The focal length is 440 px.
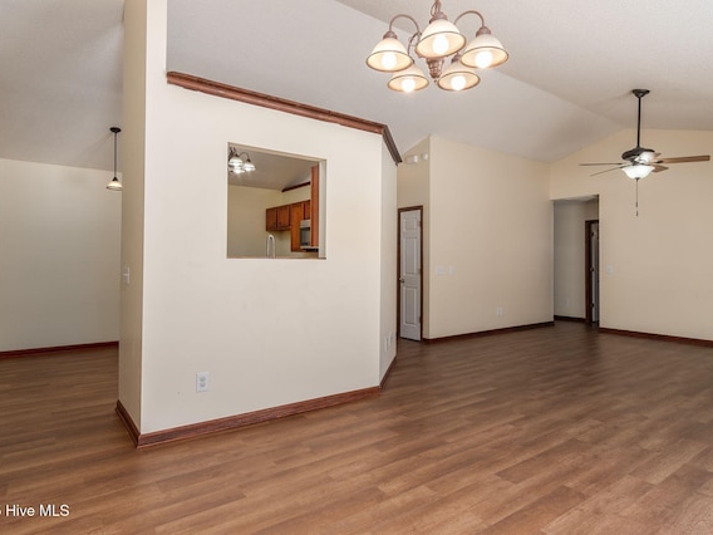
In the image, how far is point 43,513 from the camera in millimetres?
2131

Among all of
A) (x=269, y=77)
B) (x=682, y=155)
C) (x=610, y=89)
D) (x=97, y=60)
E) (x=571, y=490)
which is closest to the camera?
(x=571, y=490)

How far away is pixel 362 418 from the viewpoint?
136 inches

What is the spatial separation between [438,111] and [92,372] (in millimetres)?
5218

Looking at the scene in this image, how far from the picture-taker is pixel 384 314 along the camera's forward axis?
4.48m

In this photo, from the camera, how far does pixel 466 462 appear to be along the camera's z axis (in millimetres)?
2711

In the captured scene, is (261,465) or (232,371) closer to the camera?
(261,465)

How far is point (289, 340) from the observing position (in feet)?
11.6

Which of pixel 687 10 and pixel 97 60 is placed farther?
pixel 97 60

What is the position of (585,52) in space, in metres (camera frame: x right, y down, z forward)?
(2.20, -2.07, 4.23)

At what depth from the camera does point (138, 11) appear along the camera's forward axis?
3.00 m

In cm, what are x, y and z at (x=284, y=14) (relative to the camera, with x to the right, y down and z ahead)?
(-62, -218, 379)

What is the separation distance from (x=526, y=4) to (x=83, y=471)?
448 cm

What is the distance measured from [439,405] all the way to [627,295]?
17.9 feet

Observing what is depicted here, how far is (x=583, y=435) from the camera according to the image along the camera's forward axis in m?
3.16

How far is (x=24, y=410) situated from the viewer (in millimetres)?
3572

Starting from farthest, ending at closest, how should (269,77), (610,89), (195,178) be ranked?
(610,89), (269,77), (195,178)

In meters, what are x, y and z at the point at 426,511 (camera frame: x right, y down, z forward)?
(0.34, 1.21, 2.17)

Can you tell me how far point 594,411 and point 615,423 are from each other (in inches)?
11.3

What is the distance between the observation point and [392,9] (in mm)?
3851

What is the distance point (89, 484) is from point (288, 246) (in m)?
6.10

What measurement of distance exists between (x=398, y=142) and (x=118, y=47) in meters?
3.83

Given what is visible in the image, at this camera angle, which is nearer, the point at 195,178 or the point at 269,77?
the point at 195,178
